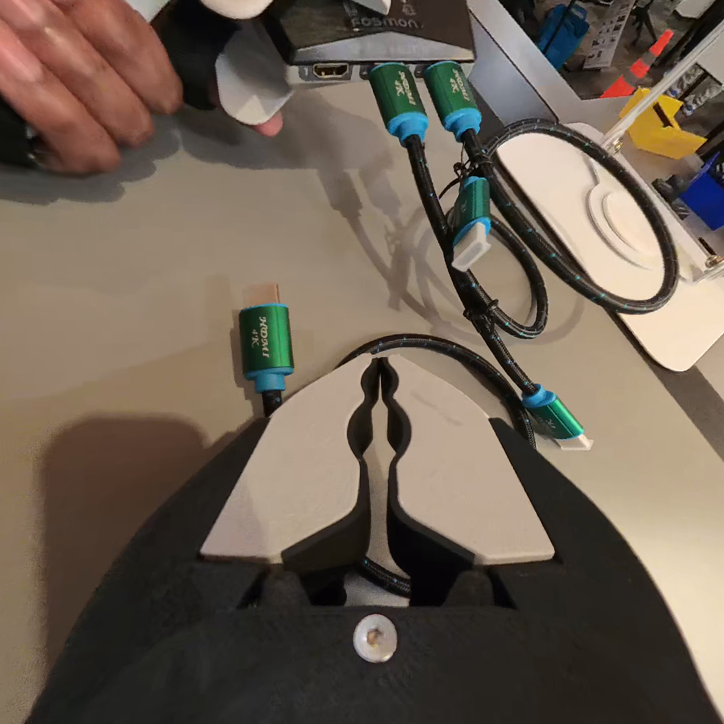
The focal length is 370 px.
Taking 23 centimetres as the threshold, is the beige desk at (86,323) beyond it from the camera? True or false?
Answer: False
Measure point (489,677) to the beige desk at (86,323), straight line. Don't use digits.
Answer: Seventeen centimetres
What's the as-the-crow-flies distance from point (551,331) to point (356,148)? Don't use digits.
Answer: Seventeen centimetres
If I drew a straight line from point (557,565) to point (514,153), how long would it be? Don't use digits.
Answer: Thirty-two centimetres
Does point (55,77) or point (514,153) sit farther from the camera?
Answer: Point (514,153)
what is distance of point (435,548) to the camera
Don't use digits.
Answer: Six centimetres
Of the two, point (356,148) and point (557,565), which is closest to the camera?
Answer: Point (557,565)
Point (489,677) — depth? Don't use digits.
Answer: Four centimetres
